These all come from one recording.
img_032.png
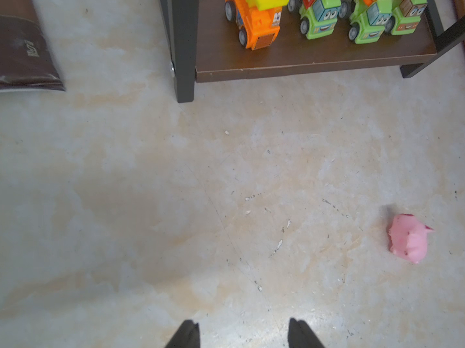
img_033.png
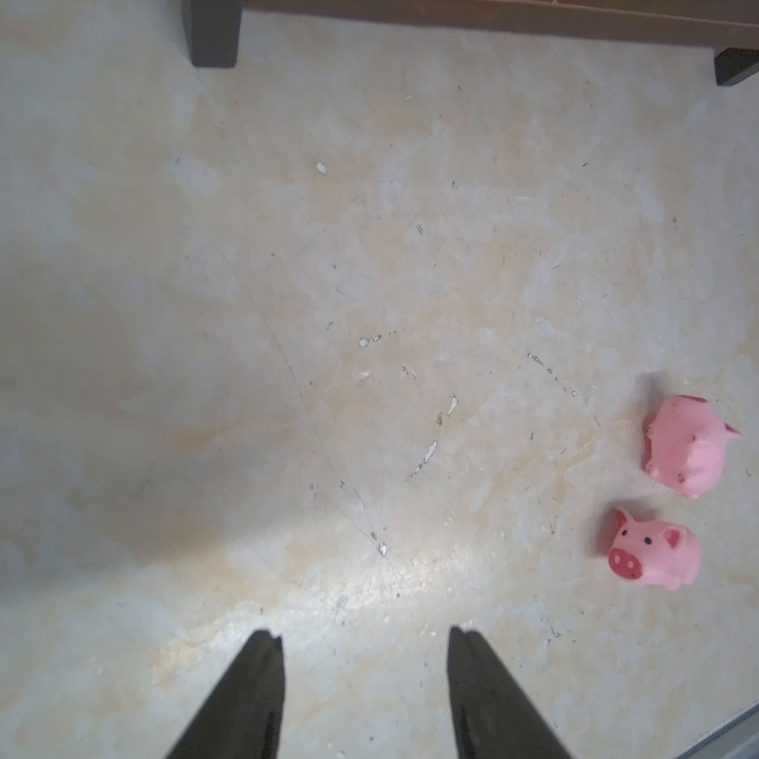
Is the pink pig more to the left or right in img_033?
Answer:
right
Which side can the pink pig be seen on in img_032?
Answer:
right
